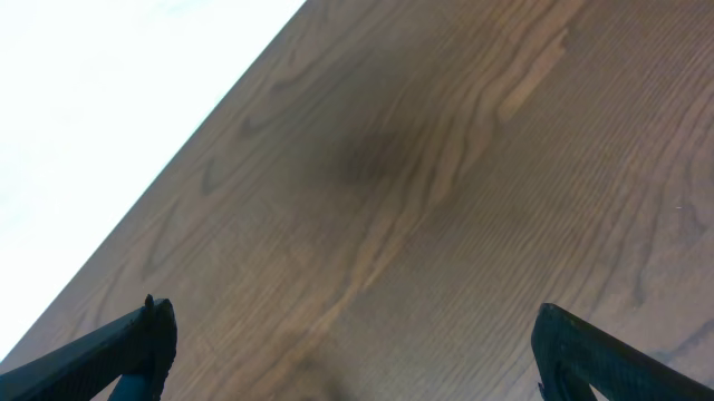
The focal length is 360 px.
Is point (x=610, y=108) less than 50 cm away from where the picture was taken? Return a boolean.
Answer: true
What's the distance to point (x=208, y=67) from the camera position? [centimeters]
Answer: roughly 48.8 cm
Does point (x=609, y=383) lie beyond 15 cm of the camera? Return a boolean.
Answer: false
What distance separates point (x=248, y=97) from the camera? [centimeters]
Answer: roughly 51.2 cm
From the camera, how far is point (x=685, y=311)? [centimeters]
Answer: roughly 27.3 cm
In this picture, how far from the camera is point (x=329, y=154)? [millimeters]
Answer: roughly 434 mm
